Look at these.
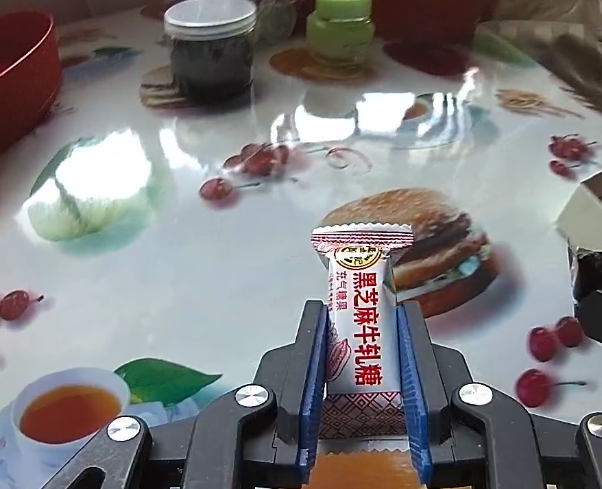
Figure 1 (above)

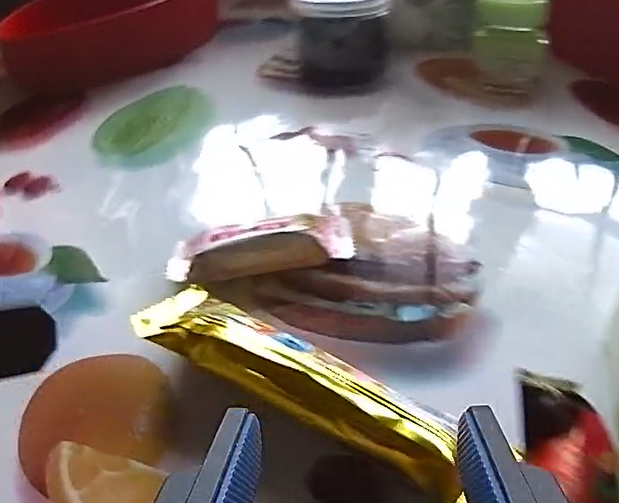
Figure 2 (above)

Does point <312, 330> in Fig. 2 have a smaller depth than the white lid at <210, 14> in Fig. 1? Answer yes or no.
yes
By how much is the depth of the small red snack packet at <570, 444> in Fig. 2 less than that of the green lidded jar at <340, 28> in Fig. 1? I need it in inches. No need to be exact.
7 inches
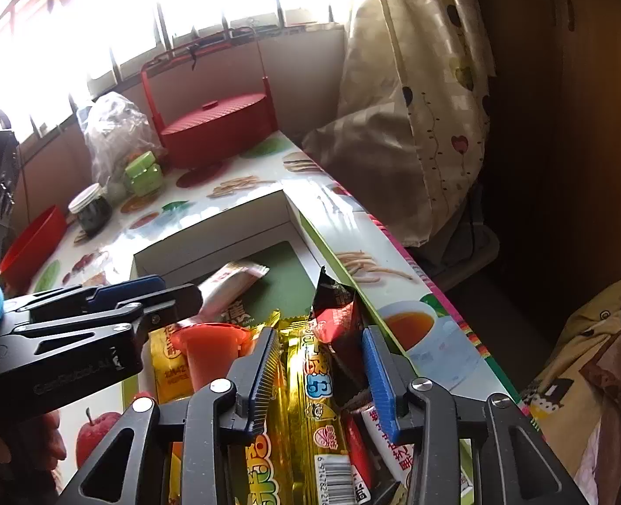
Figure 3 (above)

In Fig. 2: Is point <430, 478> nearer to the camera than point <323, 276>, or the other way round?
point <430, 478>
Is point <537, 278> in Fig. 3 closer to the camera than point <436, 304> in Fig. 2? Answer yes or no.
no
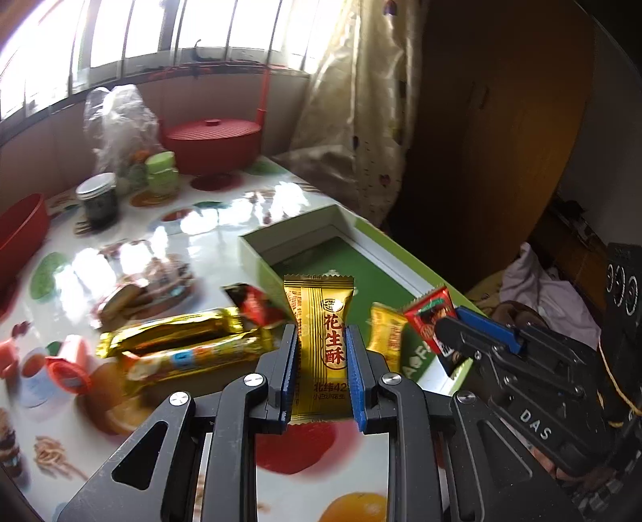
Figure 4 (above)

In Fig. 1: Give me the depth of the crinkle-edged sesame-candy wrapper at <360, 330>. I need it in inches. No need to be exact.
4 inches
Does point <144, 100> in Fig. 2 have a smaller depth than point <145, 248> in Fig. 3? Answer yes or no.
no
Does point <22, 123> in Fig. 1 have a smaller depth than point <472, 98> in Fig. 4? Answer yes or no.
yes
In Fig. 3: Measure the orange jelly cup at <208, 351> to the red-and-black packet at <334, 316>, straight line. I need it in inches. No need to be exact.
3 inches
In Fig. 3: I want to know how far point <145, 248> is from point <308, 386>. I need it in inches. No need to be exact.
7 inches
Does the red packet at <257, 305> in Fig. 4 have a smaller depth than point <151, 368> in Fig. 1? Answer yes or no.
no
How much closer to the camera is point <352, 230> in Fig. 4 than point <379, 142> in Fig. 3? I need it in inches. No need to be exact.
8 inches
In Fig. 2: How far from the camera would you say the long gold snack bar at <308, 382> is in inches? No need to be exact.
6 inches
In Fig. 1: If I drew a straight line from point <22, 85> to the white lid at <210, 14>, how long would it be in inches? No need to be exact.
6 inches
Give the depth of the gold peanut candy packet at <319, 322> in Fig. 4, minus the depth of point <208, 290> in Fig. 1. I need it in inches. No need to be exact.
-3 inches
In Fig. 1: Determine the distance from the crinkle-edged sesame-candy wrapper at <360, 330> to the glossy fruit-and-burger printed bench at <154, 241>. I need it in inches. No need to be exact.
5 inches
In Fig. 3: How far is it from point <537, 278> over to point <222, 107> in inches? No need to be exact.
36 inches
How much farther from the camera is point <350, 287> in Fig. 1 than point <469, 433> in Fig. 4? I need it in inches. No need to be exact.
3 inches
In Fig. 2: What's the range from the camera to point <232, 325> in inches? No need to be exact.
7 inches
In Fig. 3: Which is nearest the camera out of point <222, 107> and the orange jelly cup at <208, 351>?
the orange jelly cup at <208, 351>
